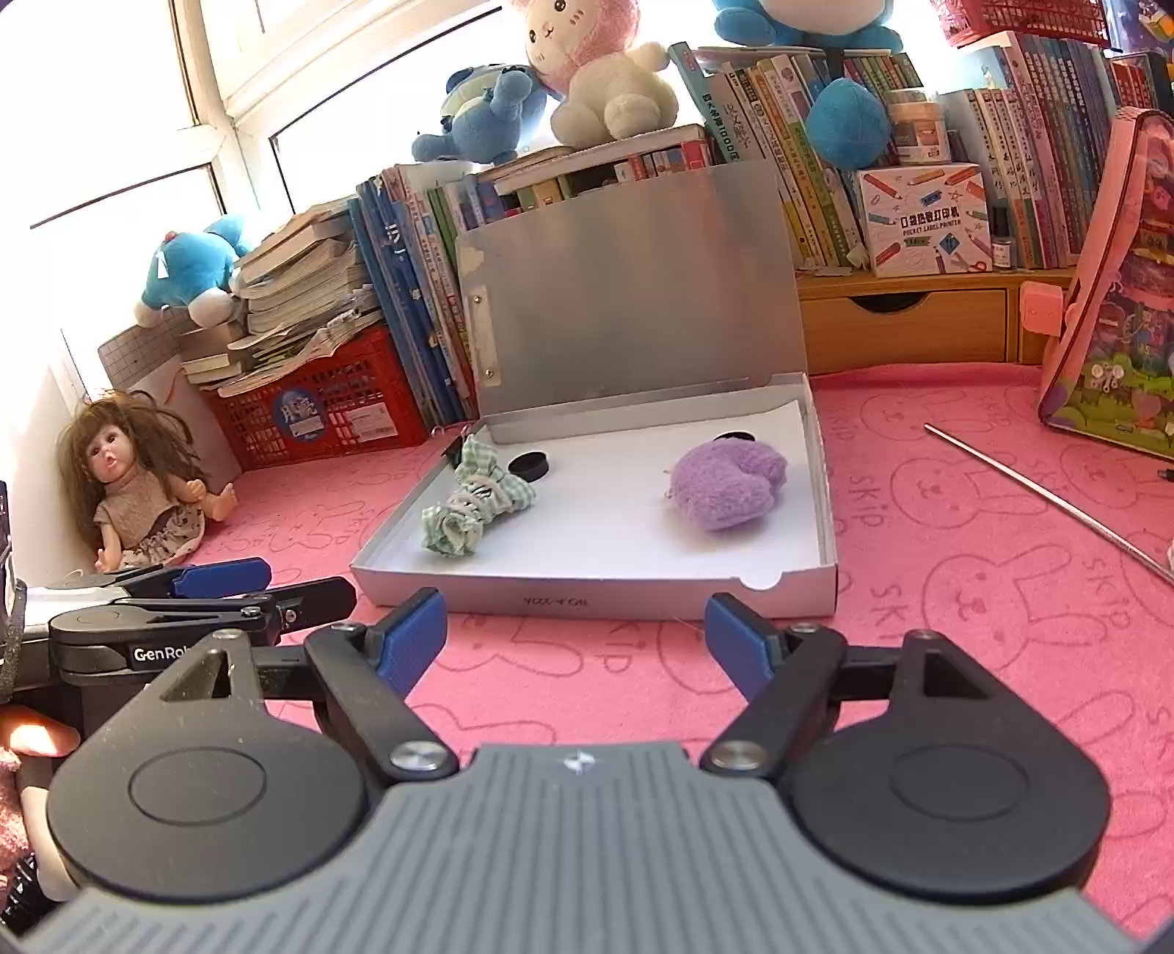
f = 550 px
How wide must the gripper open to fit around the purple plush toy? [m] 0.074m
Which is more close to camera, the doll or the purple plush toy? the purple plush toy
Estimate the distance that separates the doll located at x=136, y=485 and the purple plush toy located at x=727, y=481. [m] 0.640m
